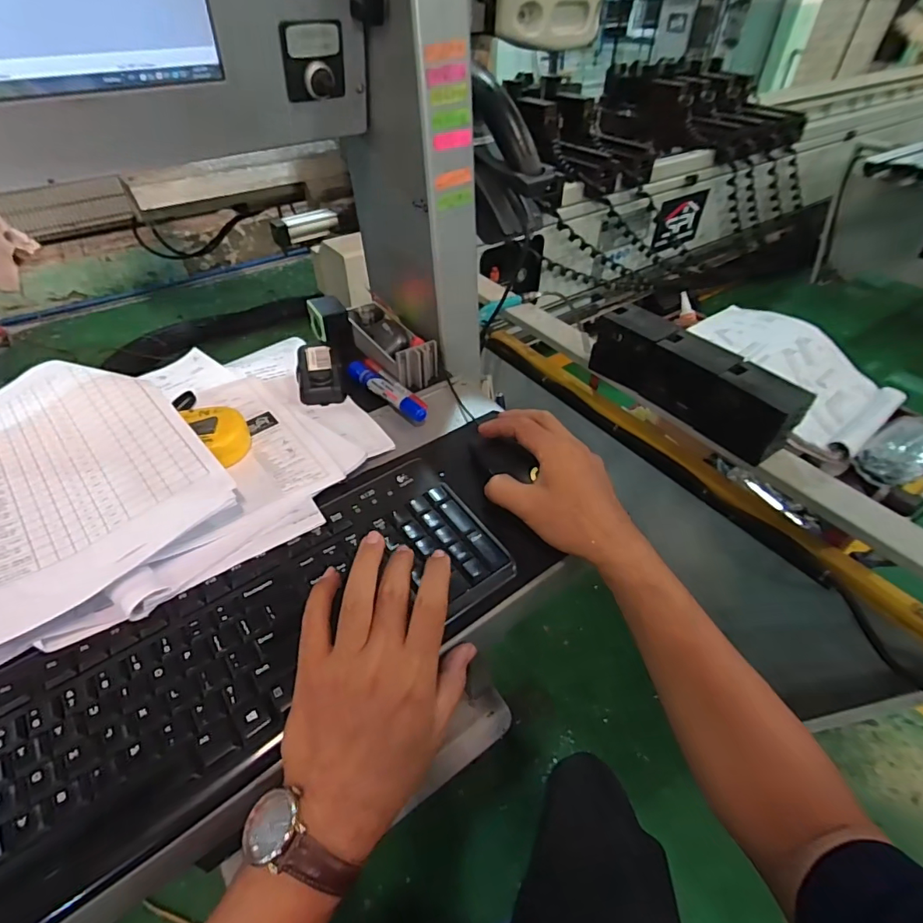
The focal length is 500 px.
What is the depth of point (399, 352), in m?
0.593
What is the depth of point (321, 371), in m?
0.556
